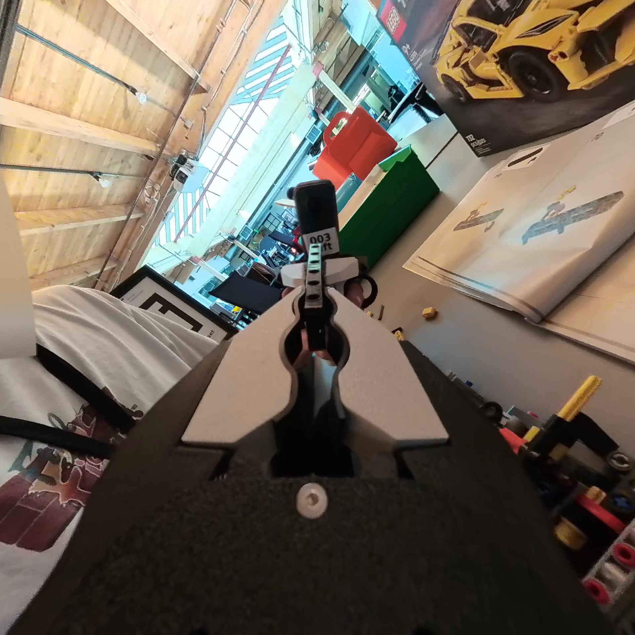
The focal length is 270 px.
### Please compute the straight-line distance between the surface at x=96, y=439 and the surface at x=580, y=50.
It comes to 55.1 centimeters.

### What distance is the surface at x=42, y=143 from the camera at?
That's 289.1 centimeters.

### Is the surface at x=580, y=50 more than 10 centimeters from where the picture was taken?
yep

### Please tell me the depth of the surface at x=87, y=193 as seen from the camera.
Roughly 397.3 centimeters from the viewpoint.

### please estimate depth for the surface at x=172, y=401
Looks like 7.4 centimeters.

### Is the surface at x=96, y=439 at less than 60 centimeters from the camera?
yep

